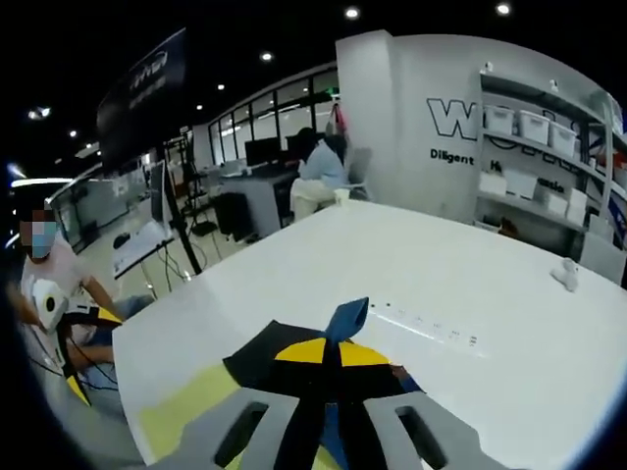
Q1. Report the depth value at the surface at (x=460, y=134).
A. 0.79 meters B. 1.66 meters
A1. B. 1.66 meters

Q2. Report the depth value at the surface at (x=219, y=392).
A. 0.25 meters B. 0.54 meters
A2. A. 0.25 meters

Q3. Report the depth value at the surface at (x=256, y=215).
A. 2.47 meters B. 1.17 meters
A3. A. 2.47 meters

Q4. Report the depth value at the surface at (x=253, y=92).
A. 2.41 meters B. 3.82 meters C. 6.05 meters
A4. B. 3.82 meters

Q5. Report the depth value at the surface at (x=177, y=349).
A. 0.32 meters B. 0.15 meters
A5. A. 0.32 meters

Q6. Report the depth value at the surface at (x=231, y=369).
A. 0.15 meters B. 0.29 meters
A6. B. 0.29 meters

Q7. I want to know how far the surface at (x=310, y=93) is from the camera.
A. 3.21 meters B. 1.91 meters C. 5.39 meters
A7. A. 3.21 meters

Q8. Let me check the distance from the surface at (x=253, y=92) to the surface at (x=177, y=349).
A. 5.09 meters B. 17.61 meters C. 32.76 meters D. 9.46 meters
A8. A. 5.09 meters

